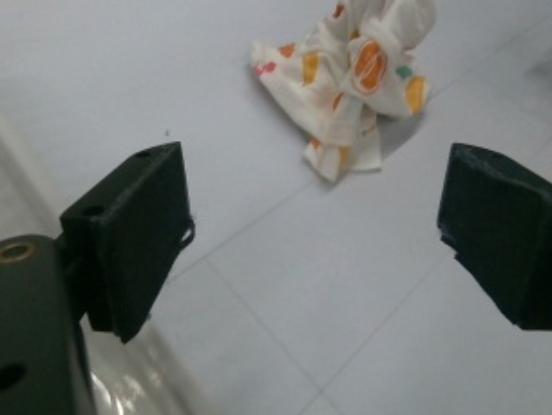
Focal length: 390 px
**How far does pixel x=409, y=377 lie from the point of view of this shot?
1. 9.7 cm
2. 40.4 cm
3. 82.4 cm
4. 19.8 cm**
4. 19.8 cm

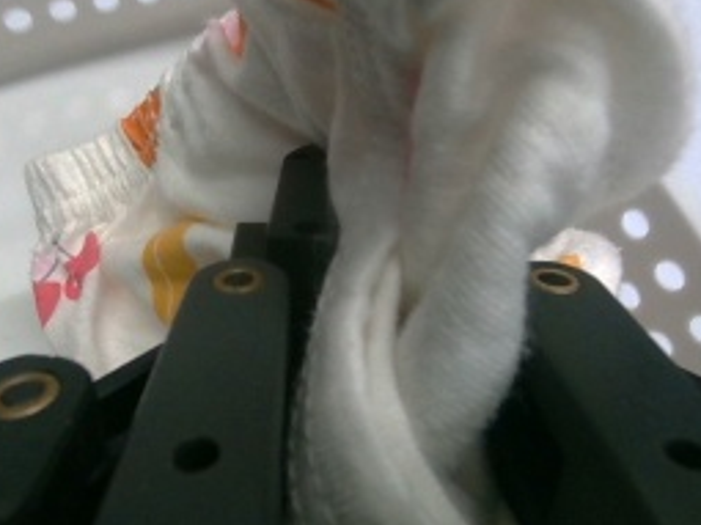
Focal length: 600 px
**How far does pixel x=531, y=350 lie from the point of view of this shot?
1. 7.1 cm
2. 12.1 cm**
1. 7.1 cm

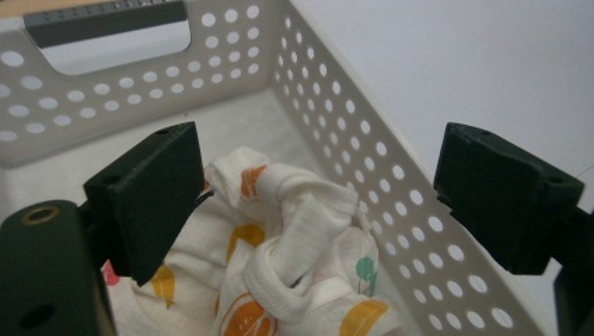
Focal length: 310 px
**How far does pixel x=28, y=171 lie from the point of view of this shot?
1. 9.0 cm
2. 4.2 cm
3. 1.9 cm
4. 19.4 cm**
4. 19.4 cm

